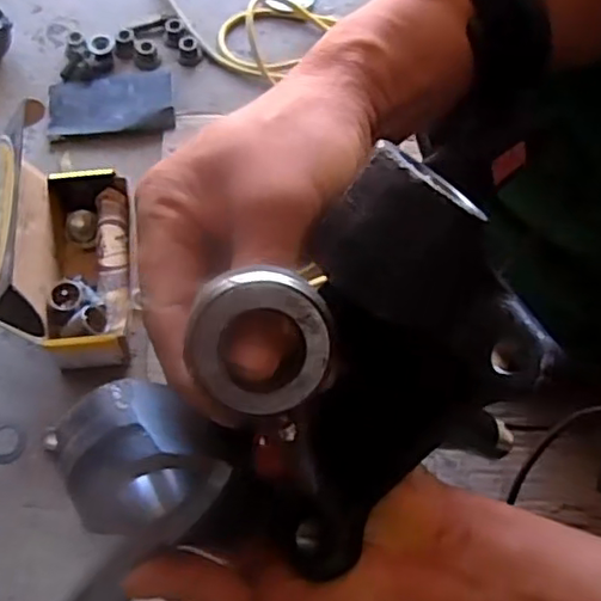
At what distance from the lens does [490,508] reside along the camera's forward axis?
285mm

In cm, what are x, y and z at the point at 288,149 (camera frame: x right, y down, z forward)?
(-0.5, -5.2, 24.4)

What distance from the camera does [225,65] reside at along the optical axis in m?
0.804

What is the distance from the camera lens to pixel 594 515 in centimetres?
62.7

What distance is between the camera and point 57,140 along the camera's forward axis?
0.741m

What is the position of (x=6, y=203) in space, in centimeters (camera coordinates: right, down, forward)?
(-23.2, -7.6, 53.7)

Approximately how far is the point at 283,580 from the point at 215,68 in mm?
645

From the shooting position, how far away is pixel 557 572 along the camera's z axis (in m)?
0.273

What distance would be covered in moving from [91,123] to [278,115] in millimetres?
558

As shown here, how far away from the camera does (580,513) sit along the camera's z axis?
0.627 meters

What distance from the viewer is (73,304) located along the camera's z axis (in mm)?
632

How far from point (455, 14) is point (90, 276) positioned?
0.480 metres

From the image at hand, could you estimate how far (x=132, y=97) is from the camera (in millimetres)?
761

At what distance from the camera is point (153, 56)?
79.1 centimetres

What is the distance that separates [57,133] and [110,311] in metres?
0.240

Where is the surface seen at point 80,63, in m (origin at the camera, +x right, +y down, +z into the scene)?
(-0.249, -0.266, 0.773)

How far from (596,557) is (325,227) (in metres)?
0.165
